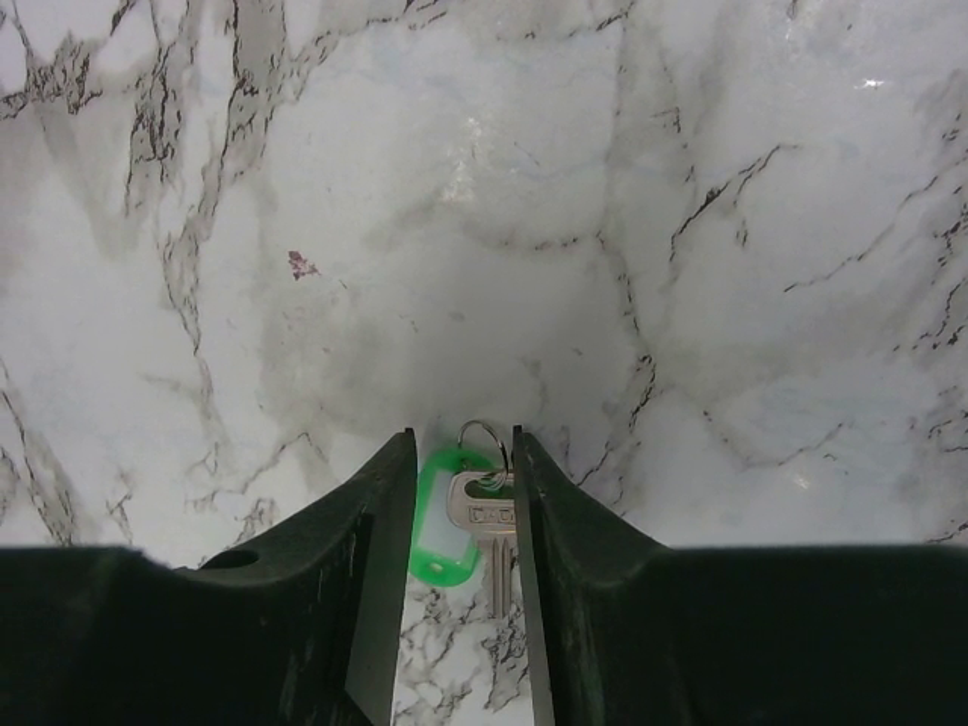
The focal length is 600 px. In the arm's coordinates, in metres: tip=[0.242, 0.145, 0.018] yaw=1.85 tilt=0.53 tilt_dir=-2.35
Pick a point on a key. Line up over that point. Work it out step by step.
Key: at (481, 513)
Where the gripper would land: (471, 432)
Offset right in the picture ≈ 0.004 m
Offset up in the picture ≈ -0.022 m
Picture right, in the arm's axes = (cos(yaw), sin(yaw)) = (cos(1.85), sin(1.85)) = (-0.276, 0.961)
Picture up, in the arm's axes = (-sin(yaw), cos(yaw)) = (-0.961, -0.276)
Move = offset right * picture right + offset up * picture up = 0.004 * (-0.276, 0.961) + (-0.022) * (-0.961, -0.276) = (0.020, 0.010) m
Goal = tip + move = (0.242, 0.145) + (0.020, 0.010) = (0.262, 0.155) m
Distance to move = sqrt(0.020^2 + 0.010^2) = 0.022 m
Lined up before the move (within 0.02 m)? 0.022 >= 0.02, so no
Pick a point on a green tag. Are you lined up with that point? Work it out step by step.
Green tag: at (442, 548)
Where the gripper would land: (471, 432)
Offset right in the picture ≈ -0.009 m
Offset up in the picture ≈ -0.039 m
Picture right, in the arm's axes = (cos(yaw), sin(yaw)) = (cos(1.85), sin(1.85)) = (-0.276, 0.961)
Picture up, in the arm's axes = (-sin(yaw), cos(yaw)) = (-0.961, -0.276)
Move = offset right * picture right + offset up * picture up = -0.009 * (-0.276, 0.961) + (-0.039) * (-0.961, -0.276) = (0.040, 0.002) m
Goal = tip + move = (0.242, 0.145) + (0.040, 0.002) = (0.282, 0.147) m
Distance to move = sqrt(0.040^2 + 0.002^2) = 0.040 m
Lined up (within 0.02 m)? 0.040 >= 0.02, so no
